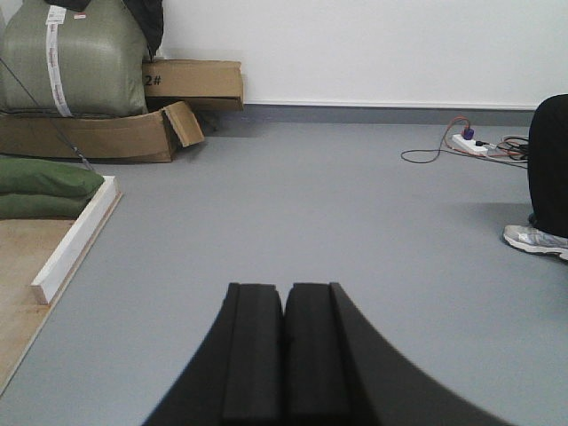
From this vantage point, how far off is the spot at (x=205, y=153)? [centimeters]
Approx. 229.9cm

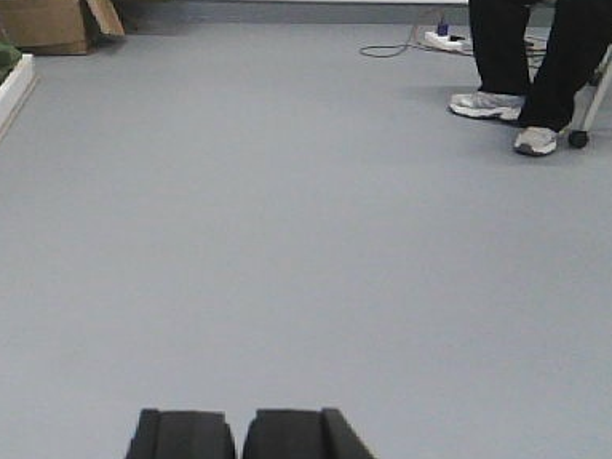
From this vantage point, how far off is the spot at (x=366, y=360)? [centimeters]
Approx. 161.6cm

